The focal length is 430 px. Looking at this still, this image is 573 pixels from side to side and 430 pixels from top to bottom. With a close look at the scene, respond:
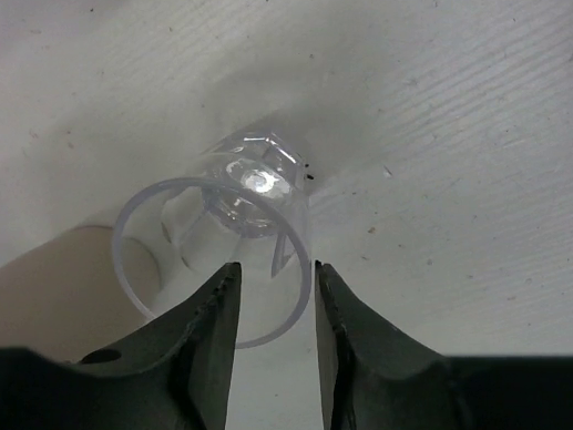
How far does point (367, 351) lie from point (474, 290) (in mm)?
154

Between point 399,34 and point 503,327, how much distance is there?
149 mm

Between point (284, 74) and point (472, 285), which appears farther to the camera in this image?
point (472, 285)

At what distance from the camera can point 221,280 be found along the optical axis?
0.12 meters

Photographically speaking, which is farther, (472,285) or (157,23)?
(472,285)

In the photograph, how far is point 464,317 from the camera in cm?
21.2

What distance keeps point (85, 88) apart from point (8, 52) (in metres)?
0.04

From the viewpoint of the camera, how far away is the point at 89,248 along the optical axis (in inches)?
7.83

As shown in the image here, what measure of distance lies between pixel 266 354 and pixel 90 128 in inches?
5.94

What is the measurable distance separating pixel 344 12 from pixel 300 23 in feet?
0.05

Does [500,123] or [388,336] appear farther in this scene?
[500,123]

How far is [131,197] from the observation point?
211mm

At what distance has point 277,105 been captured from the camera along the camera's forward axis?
177 millimetres

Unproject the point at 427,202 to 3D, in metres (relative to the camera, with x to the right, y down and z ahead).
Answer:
(0.061, -0.006, 0.186)

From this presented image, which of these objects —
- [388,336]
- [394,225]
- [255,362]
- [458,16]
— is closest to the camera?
[388,336]

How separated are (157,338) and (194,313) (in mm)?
15

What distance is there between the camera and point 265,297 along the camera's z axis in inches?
8.85

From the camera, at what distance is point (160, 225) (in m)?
0.22

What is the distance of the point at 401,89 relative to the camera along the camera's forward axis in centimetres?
16.6

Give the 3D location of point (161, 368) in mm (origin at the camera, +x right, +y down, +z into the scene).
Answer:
(-19, 23, 65)

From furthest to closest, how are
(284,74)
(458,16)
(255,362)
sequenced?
(255,362) > (284,74) > (458,16)

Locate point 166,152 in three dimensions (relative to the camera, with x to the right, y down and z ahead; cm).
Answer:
(-5.4, -2.8, 19.6)

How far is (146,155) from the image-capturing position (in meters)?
0.20
